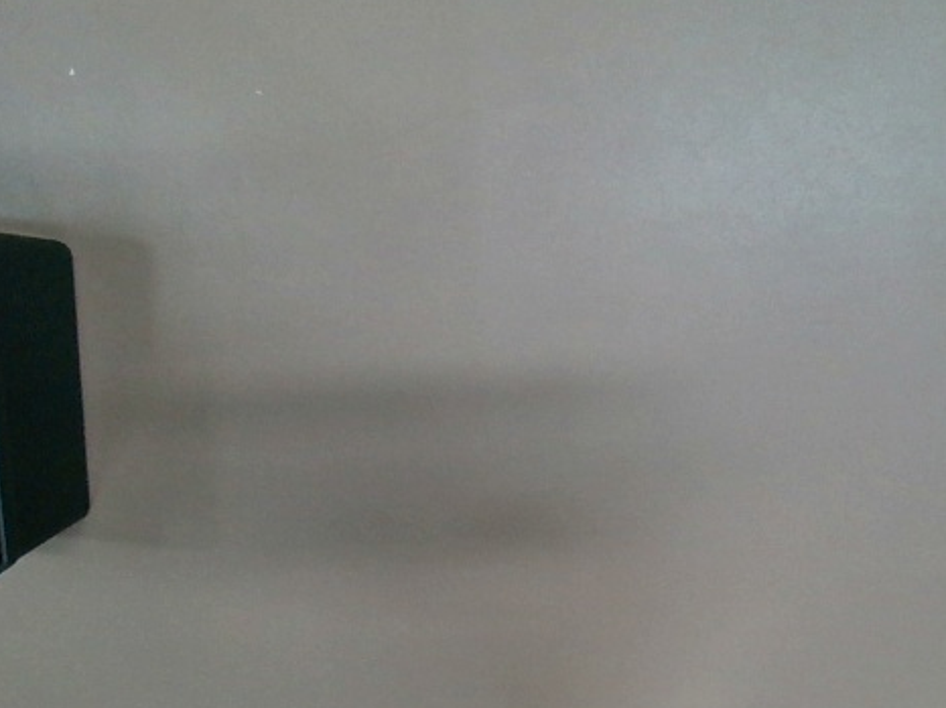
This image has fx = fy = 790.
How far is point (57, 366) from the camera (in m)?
0.591
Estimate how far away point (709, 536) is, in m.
0.614
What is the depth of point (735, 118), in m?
0.537
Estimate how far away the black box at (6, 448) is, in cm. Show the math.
Real size: about 23.4 cm
Endpoints: (6, 234), (6, 569)
Apparent size = 569 - 234 = 335 px
Distance from the camera = focal length * real size / apparent size = 790 * 23.4 / 335 = 55.2 cm
